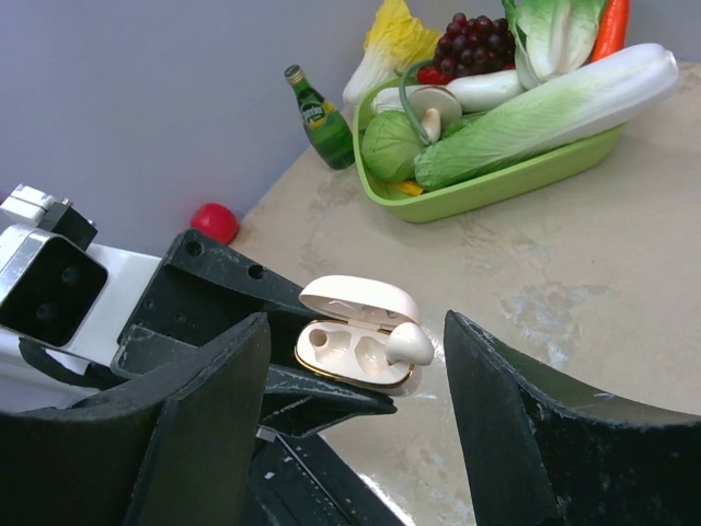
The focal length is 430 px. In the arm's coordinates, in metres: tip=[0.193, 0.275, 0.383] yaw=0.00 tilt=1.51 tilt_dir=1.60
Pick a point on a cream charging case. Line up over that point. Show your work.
Cream charging case: at (342, 347)
Where the gripper would land: (382, 352)
Offset right in the picture ≈ -0.018 m
Offset up in the picture ≈ 0.005 m
Picture right, in the arm's axes = (cos(yaw), sin(yaw)) = (cos(0.00), sin(0.00)) = (1.000, 0.000)
Picture up, in the arm's axes = (-sin(yaw), cos(yaw)) = (0.000, 1.000)
Move = offset right · picture right + offset up · picture up = -0.018 · (1.000, 0.000) + 0.005 · (0.000, 1.000) = (-0.018, 0.005) m
Goal = tip + move = (0.193, 0.275) + (-0.018, 0.005) = (0.175, 0.280) m
Distance to move = √((-0.018)² + 0.005²) = 0.019 m
Lined up already (within 0.02 m)? 0.019 < 0.02, so yes
